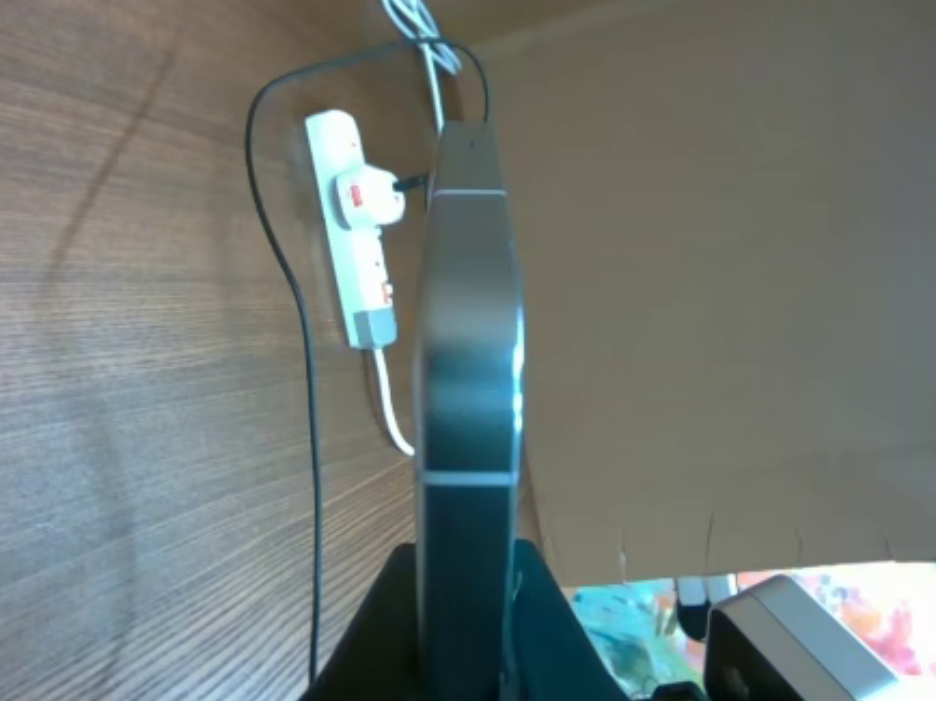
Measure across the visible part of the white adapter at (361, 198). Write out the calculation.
Real size ≈ 20.3 cm
Edges: (345, 112), (389, 343)
Size in the image = sqrt((389 - 345)^2 + (343 - 112)^2) = 235 px
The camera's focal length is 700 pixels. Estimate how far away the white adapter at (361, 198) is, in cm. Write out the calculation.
Depth = focal length * real size / size in the image = 700 * 20.3 / 235 = 60.5 cm
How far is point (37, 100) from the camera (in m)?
0.35
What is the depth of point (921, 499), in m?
0.85
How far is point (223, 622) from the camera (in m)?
0.41
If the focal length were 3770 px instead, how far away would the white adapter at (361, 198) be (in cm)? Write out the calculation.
Depth = focal length * real size / size in the image = 3770 * 20.3 / 235 = 325.7 cm
